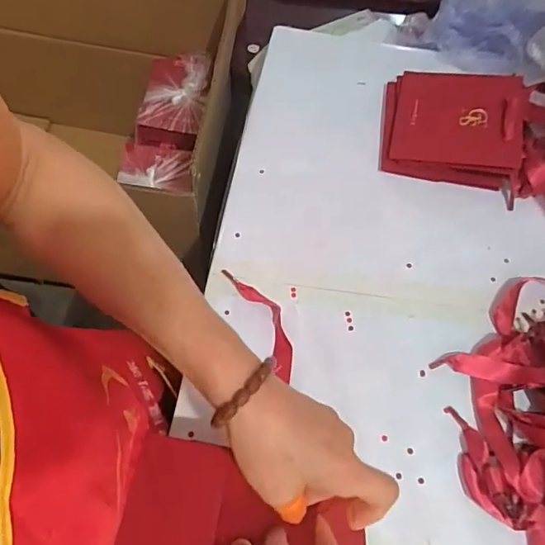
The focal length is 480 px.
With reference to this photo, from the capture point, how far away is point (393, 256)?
51.8 centimetres

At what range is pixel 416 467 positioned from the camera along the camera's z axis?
16.51 inches

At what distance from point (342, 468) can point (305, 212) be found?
0.31m

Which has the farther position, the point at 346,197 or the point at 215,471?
the point at 346,197

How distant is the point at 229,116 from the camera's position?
0.77 meters

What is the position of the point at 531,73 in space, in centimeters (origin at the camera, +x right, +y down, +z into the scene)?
(32.0, -24.5, 58.9)

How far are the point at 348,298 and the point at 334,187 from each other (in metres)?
0.14

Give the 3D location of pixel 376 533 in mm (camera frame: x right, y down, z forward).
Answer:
(86, 215, 393)

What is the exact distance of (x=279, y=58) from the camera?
0.65 meters

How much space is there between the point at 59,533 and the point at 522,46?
2.261 ft

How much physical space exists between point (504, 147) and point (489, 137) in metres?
0.02

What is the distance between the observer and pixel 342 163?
1.836 ft

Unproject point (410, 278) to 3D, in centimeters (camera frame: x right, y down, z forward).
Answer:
(14.6, 0.7, 50.6)

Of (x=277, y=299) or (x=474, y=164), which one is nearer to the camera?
(x=277, y=299)

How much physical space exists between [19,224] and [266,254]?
269 mm

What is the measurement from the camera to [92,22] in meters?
0.83

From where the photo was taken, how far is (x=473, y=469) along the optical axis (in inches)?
16.42

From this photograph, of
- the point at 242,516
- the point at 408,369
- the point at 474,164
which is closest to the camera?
the point at 242,516

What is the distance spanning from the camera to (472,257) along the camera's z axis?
0.52 metres

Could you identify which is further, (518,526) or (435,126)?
(435,126)

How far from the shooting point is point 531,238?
1.729ft

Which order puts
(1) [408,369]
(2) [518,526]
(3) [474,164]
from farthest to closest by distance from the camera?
(3) [474,164] > (1) [408,369] > (2) [518,526]

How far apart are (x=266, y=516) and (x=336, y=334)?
7.55 inches
